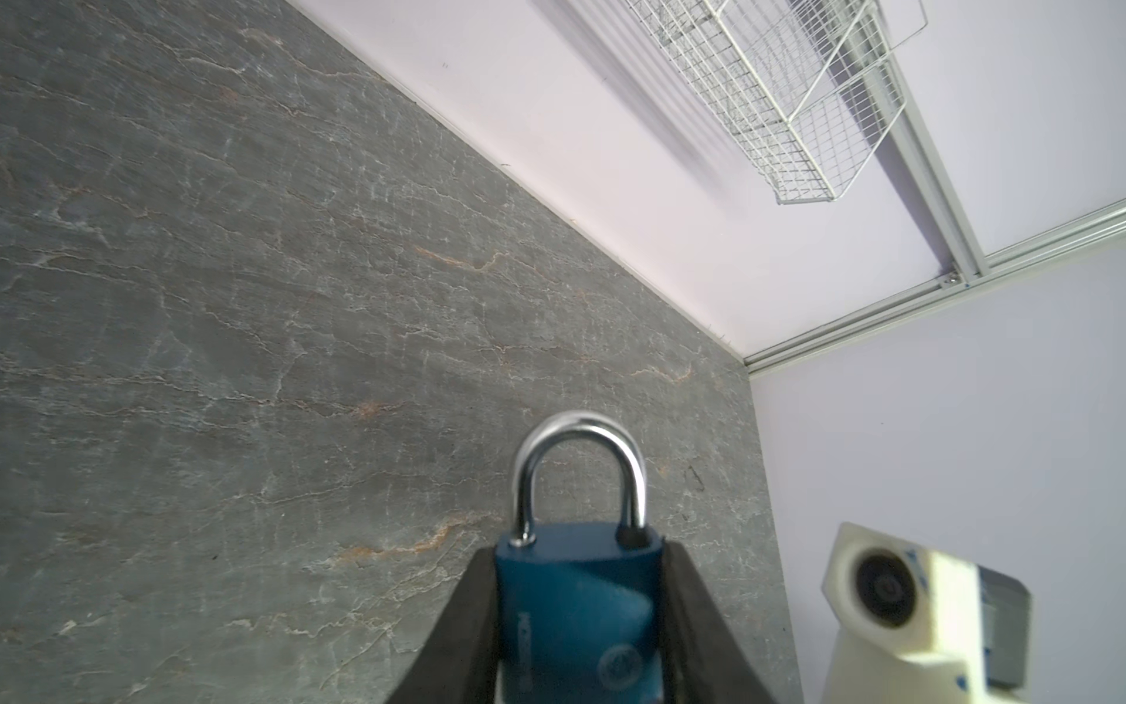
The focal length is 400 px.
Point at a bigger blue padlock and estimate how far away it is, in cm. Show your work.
Position in the image: (576, 573)
Opposite edges: (495, 557), (660, 557)
Span in pixels = 660 - 495 = 165 px
Real span ~ 3.5 cm
Depth = focal length * real span / span in pixels = 400 * 3.5 / 165 = 8.5 cm
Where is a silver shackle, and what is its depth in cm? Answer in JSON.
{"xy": [572, 423], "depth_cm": 8.9}
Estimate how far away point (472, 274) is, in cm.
45.1
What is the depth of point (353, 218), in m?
0.38
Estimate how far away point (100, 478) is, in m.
0.22
